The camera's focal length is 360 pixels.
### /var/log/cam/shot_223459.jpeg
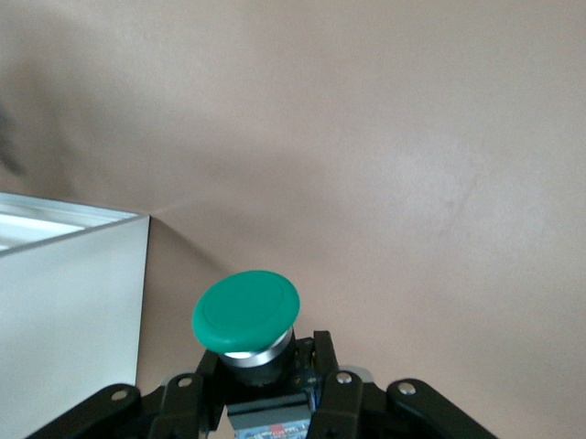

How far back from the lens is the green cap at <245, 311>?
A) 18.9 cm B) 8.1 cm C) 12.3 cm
C) 12.3 cm
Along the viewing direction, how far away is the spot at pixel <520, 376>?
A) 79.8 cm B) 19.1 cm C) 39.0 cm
C) 39.0 cm
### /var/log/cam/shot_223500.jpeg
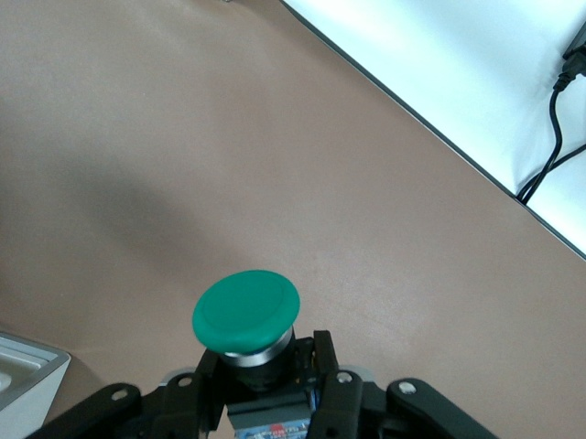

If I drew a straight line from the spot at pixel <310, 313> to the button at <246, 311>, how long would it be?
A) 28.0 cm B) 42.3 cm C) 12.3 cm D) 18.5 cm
A) 28.0 cm
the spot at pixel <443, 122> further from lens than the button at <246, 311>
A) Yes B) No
A) Yes
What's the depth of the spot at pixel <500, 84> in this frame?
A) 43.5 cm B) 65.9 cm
A) 43.5 cm
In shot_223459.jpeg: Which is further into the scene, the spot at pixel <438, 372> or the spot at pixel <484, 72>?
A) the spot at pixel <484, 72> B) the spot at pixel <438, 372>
B) the spot at pixel <438, 372>
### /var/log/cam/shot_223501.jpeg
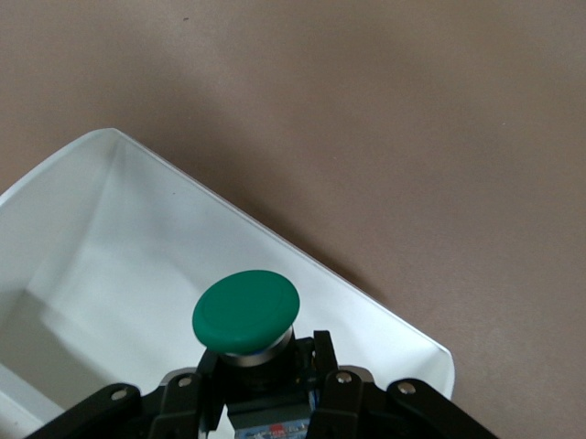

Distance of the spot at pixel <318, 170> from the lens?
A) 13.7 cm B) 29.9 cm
B) 29.9 cm
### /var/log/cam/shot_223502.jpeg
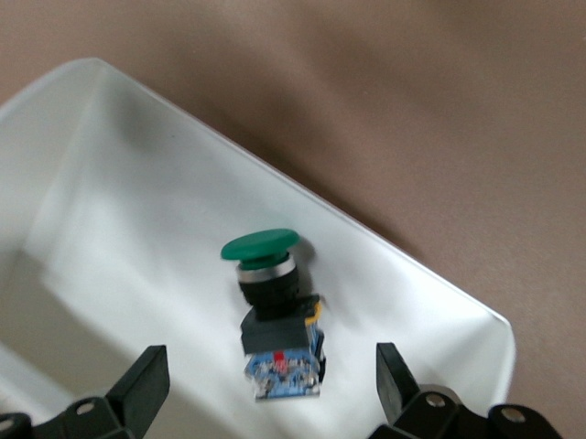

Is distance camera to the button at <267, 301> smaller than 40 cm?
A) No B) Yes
B) Yes
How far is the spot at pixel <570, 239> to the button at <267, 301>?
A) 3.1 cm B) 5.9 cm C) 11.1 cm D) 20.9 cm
D) 20.9 cm
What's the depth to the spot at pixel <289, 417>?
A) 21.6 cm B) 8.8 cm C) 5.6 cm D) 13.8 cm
A) 21.6 cm
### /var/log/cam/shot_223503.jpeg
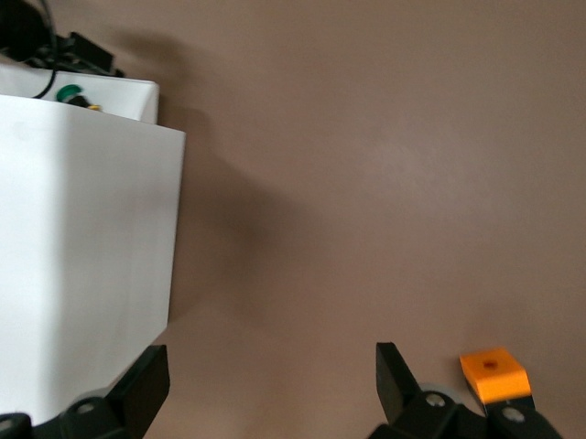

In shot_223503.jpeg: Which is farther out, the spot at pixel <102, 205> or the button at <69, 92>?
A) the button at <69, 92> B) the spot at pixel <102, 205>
A) the button at <69, 92>
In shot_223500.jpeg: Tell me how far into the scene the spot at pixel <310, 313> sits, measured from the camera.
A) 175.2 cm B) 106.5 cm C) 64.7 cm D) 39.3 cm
D) 39.3 cm
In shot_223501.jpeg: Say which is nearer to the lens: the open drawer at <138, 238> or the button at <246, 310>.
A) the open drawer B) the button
B) the button
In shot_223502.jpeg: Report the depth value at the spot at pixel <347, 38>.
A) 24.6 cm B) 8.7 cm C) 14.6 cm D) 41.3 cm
A) 24.6 cm
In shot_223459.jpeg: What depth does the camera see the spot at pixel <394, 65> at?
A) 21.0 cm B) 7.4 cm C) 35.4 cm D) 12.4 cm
C) 35.4 cm
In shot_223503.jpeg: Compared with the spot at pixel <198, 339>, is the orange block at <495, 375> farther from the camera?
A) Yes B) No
B) No
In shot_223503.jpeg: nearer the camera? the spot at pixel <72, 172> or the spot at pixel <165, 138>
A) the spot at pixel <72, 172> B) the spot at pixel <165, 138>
A) the spot at pixel <72, 172>
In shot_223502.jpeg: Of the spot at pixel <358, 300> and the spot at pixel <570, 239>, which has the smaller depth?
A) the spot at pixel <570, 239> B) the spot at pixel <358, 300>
B) the spot at pixel <358, 300>
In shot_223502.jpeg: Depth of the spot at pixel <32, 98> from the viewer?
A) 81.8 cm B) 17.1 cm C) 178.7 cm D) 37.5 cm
B) 17.1 cm
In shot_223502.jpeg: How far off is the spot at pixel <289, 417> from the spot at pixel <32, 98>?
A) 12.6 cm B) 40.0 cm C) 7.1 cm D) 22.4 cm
D) 22.4 cm
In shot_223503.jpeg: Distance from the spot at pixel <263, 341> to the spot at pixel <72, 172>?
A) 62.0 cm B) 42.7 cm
B) 42.7 cm
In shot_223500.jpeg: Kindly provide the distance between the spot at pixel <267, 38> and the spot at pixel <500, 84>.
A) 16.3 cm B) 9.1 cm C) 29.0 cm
C) 29.0 cm
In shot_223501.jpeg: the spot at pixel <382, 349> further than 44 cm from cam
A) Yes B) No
B) No
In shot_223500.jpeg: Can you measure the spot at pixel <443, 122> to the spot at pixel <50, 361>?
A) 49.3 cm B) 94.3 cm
A) 49.3 cm
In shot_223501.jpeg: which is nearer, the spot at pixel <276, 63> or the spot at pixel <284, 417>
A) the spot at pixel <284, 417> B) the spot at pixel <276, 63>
A) the spot at pixel <284, 417>
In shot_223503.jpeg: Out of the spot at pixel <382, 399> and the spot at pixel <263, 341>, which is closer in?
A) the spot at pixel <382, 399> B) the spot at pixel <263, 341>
A) the spot at pixel <382, 399>
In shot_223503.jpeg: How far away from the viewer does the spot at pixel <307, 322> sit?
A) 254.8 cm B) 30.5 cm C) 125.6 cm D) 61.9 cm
D) 61.9 cm
